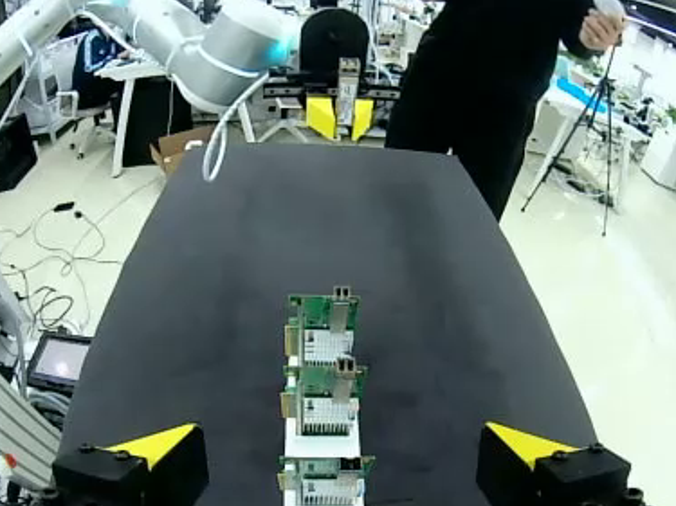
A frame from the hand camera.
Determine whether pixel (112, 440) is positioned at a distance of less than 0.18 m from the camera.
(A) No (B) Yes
(A)
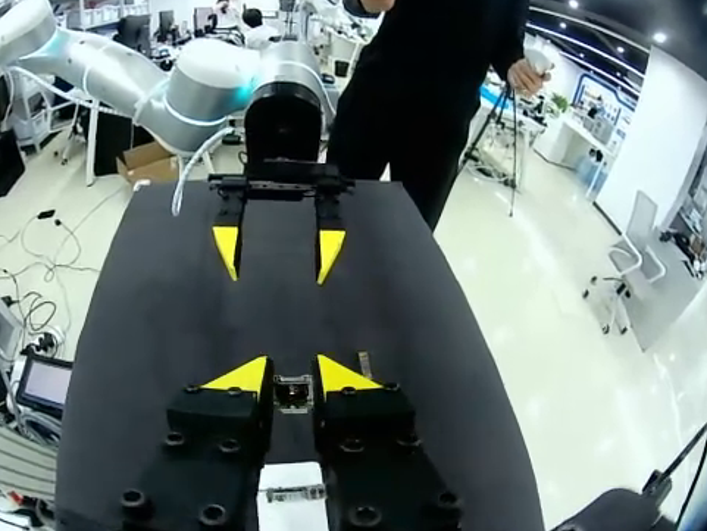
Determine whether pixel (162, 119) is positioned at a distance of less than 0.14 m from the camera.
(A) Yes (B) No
(B)
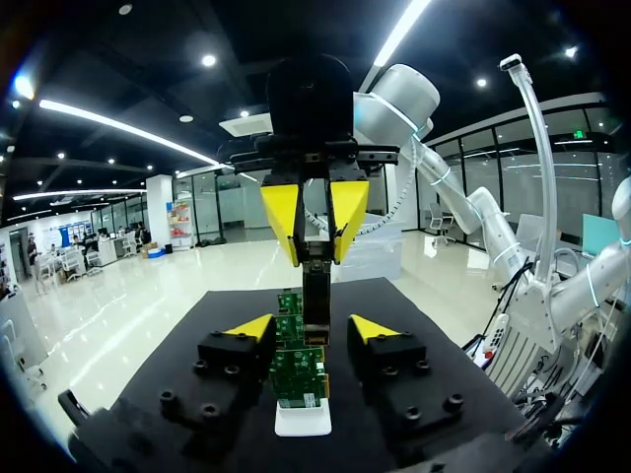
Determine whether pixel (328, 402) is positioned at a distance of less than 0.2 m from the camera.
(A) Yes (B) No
(B)
